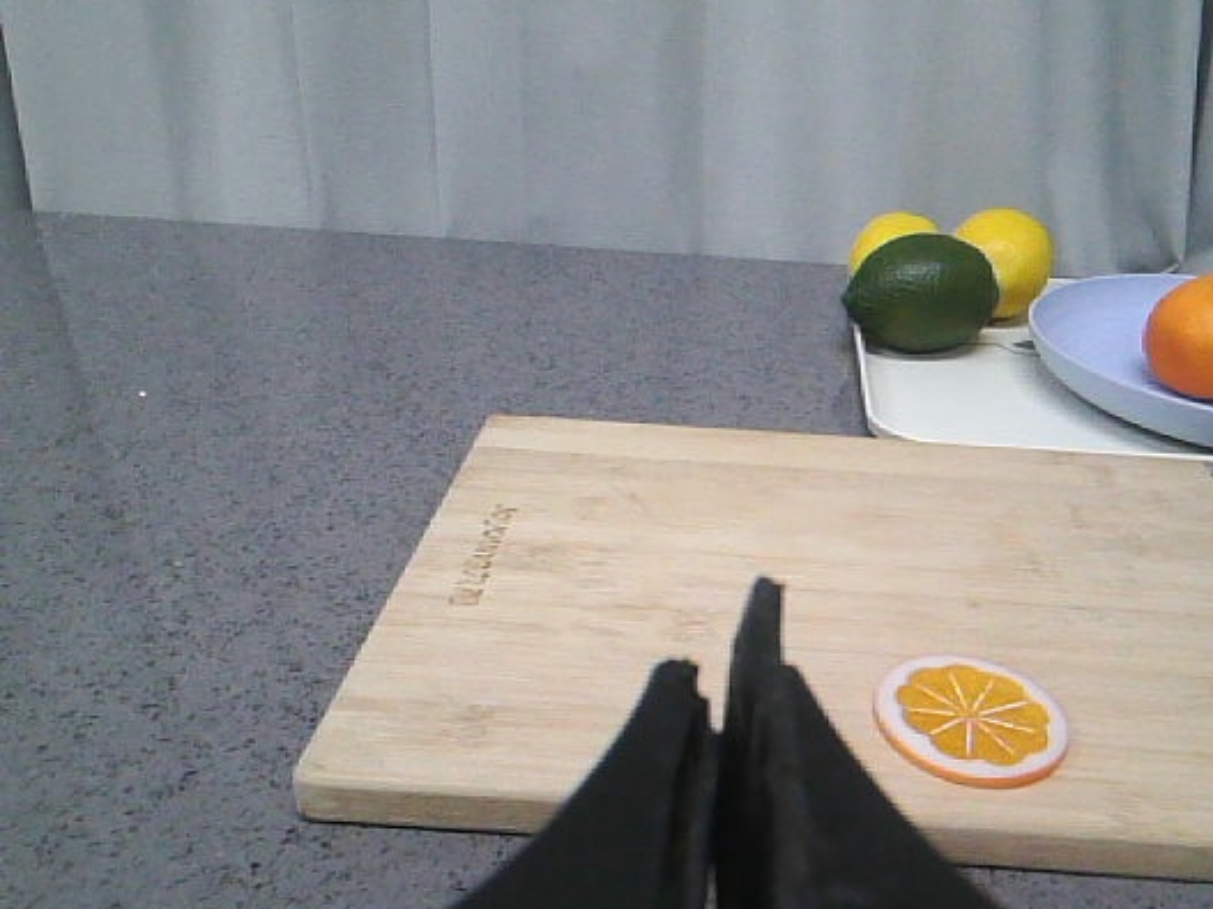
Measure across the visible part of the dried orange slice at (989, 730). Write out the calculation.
True size ≈ 5.7 cm
Endpoints: (886, 679), (1057, 765)
Apparent size = √((1057 - 886)² + (765 - 679)²) = 191 px
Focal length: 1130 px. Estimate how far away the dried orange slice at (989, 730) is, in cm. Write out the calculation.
Depth = focal length · true size / apparent size = 1130 · 5.7 / 191 = 33.7 cm
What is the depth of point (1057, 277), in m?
0.818
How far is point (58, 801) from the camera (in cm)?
32.3
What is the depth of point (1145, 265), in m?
0.812
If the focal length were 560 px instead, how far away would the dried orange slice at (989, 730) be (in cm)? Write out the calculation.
Depth = focal length · true size / apparent size = 560 · 5.7 / 191 = 16.7 cm
